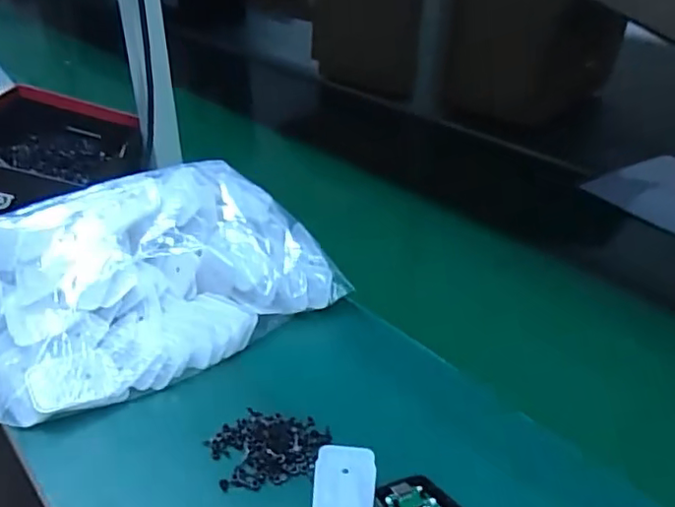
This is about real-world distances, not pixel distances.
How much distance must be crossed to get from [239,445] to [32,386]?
0.18 metres

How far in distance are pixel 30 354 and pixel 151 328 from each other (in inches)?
4.17

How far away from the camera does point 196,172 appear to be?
2.092 ft

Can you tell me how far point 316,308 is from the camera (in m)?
0.61

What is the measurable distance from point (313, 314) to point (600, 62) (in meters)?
0.80

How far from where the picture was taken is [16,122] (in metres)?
0.80

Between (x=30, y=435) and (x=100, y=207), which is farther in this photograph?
(x=100, y=207)

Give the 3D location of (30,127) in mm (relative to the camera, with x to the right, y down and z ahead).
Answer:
(-430, -171, 817)

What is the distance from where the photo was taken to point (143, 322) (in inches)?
21.38

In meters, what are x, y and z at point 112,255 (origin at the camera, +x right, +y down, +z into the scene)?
(-0.211, 0.003, 0.540)

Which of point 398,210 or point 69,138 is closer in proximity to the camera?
point 69,138

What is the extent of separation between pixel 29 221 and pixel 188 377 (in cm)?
23.2

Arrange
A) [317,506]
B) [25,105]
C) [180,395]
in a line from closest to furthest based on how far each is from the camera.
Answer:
[317,506] → [180,395] → [25,105]

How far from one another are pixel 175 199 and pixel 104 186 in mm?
88

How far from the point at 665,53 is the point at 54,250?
1352mm

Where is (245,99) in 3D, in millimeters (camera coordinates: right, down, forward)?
(-228, -357, 1443)

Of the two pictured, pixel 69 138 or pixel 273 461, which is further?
pixel 69 138

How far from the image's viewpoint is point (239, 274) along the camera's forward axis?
57.6cm

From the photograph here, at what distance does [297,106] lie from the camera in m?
1.40

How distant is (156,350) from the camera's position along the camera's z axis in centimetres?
50.6

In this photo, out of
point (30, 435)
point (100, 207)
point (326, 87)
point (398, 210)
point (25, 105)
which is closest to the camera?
point (30, 435)

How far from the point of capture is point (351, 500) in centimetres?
42.1

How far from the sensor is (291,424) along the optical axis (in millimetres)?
475
